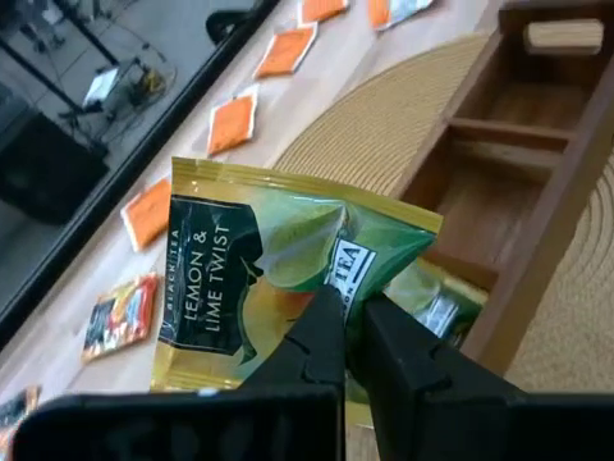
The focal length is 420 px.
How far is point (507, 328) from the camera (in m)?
0.178
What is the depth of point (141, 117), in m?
2.868
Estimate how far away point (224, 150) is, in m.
0.428
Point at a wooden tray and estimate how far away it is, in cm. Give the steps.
Location: (503, 172)
Opposite edges: (437, 122), (587, 196)
Apparent span = sqrt((587 - 437)**2 + (196 - 122)**2) = 167 px
Physical span ~ 8.7 cm
Distance = focal length * physical span / apparent span = 420 * 8.7 / 167 = 21.9 cm
